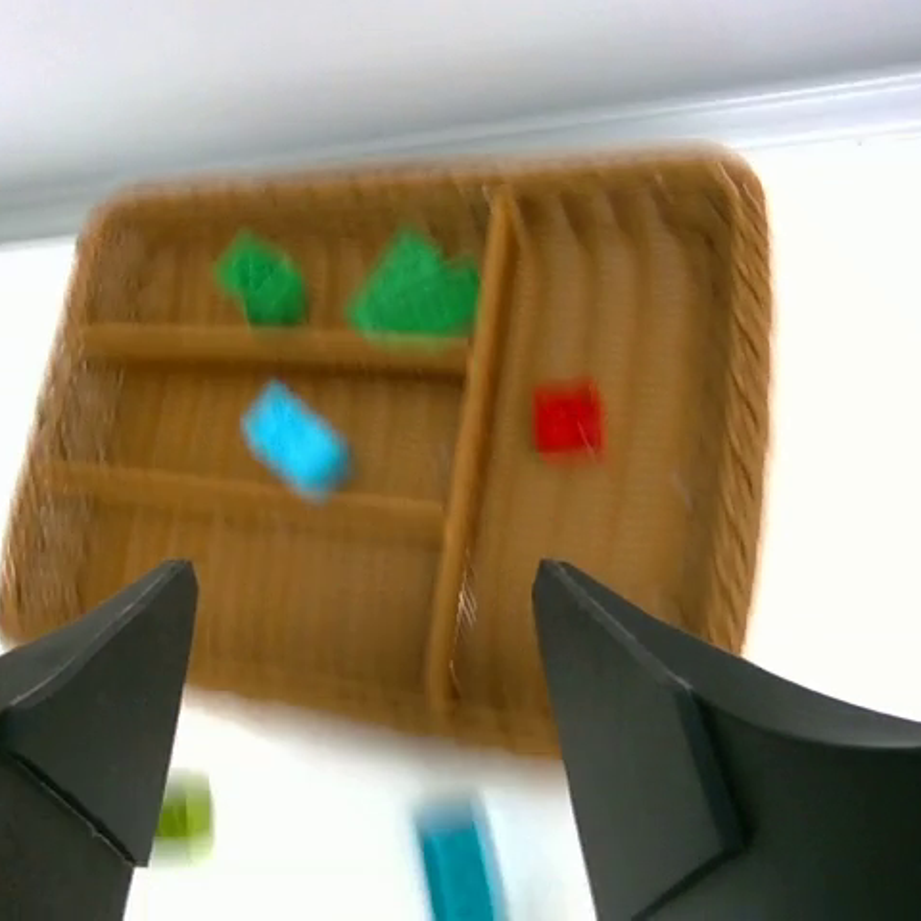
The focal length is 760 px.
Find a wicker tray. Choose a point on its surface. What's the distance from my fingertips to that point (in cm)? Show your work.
Where the fingertips would meet: pixel (362, 579), depth ~ 14.9 cm
Wicker tray: pixel (373, 605), depth ~ 41.7 cm
Forward = object depth - fingertip depth = 41.7 - 14.9 = 26.8 cm
Right of the fingertips ~ 0.1 cm
Down from the fingertips ~ 5.3 cm
Total distance = sqrt(forward**2 + right**2 + down**2) = sqrt(26.8**2 + 0.1**2 + 5.3**2) = 27.3 cm
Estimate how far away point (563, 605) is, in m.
0.130
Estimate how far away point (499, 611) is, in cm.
38.9
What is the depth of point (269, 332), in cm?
42.5
